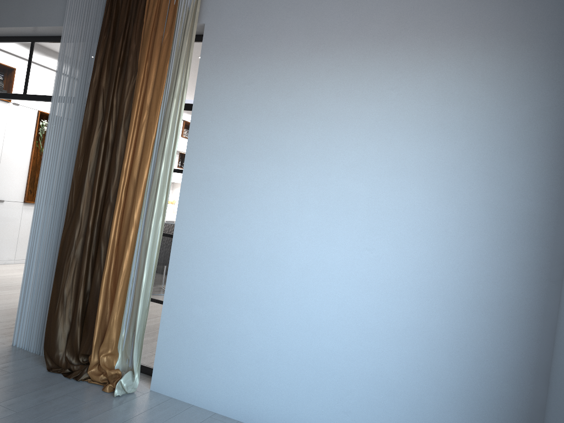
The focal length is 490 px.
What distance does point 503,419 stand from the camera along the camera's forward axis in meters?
2.64

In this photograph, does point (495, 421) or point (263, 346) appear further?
point (263, 346)

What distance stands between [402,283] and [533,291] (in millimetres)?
694

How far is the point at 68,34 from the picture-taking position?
4.07 m

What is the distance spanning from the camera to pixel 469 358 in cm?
273

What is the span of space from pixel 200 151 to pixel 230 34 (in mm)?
863

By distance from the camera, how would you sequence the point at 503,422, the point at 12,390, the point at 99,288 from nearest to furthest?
1. the point at 503,422
2. the point at 12,390
3. the point at 99,288

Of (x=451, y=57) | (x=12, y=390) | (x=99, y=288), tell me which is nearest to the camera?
(x=451, y=57)

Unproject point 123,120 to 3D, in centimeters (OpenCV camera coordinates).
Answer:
(-120, -59, 369)

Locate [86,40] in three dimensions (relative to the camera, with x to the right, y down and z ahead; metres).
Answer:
(-1.60, -1.29, 3.98)

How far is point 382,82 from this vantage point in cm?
304

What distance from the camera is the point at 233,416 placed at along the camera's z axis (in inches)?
128

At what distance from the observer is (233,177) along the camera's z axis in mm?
3400

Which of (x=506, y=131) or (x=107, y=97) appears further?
(x=107, y=97)

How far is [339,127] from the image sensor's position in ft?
10.3

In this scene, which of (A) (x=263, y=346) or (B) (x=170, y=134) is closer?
(A) (x=263, y=346)

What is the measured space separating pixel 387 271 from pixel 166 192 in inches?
65.5

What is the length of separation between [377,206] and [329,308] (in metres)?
0.71

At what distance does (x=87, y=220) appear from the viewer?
3727mm

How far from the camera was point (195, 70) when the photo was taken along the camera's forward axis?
386 centimetres

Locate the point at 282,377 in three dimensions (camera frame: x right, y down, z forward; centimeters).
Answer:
(1, 115, 315)

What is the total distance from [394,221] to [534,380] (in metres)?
1.12

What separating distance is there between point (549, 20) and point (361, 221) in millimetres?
1534
